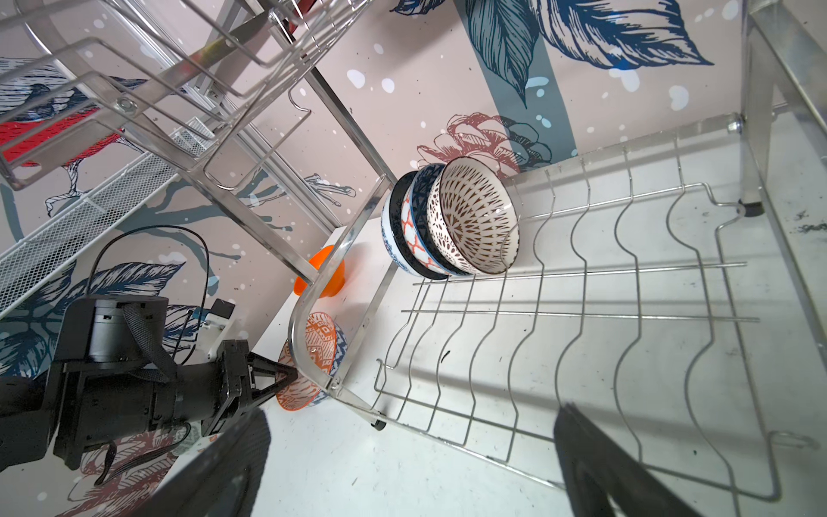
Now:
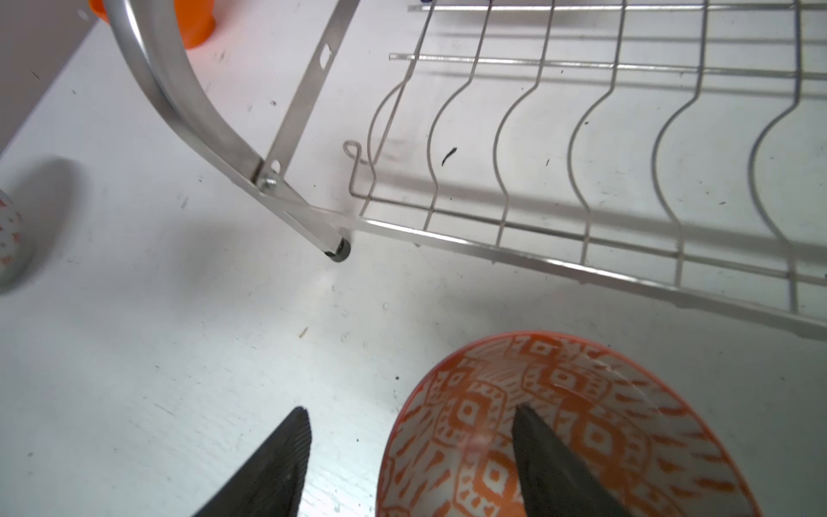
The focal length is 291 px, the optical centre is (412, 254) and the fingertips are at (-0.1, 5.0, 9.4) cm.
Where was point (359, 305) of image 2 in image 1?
[386, 462]
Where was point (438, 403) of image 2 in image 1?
out of view
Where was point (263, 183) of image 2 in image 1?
[330, 389]
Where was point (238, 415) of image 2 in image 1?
out of view
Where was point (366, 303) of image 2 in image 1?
[390, 461]
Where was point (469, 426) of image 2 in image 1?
out of view
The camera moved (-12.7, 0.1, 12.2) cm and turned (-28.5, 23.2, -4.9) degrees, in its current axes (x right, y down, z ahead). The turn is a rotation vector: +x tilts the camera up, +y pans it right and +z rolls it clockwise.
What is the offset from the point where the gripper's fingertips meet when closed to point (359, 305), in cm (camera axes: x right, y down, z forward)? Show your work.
In image 1: (386, 462)
Lens distortion: small
Corrected for the turn = (386, 462) rotated by (28.5, -23.2, 4.9) degrees = (260, 294)
Parallax in x = 260 - 359 = -99 px
Pixels from centre = 260 - 412 = -152 px
Depth = (focal length · move right - pixels from centre · move ahead) / parallax = (291 · (-12.7) - (-152) · 12.2) / (-99) = (-3695.7 - (-1854.4)) / (-99) = -1841.3 / (-99) = 18.6 cm
Right of the camera ≈ -3.4 cm
Down from the camera ≈ 3.1 cm
Offset = (right, down, depth) - fingertips = (-3.4, 3.1, 18.6) - (-0.1, 5.0, 9.4) = (-3.3, -1.9, 9.2) cm
Between the fingers? no
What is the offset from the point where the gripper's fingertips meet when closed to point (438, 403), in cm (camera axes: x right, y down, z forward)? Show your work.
In image 1: out of view, so can't triangulate
Depth ≈ 12.5 cm
Right of the camera ≈ 1.1 cm
Down from the camera ≈ 6.0 cm
Offset = (right, down, depth) - fingertips = (1.1, 6.0, 12.5) - (-0.1, 5.0, 9.4) = (1.2, 1.0, 3.1) cm
Between the fingers? no
